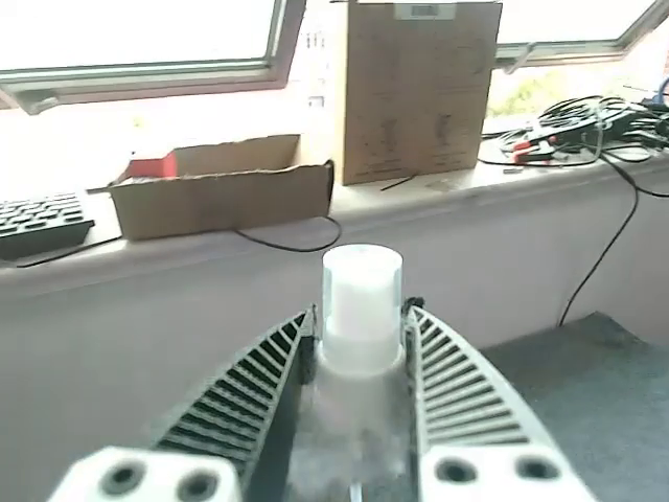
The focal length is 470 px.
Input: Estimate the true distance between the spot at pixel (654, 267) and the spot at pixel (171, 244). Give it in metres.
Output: 0.767 m
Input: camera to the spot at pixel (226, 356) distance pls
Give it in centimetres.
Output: 51.3 cm
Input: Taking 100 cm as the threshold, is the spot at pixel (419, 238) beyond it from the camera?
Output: Nope
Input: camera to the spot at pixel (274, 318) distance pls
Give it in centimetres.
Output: 52.2 cm
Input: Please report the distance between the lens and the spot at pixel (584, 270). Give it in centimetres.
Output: 71.1 cm
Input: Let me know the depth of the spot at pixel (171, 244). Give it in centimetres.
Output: 41.0 cm
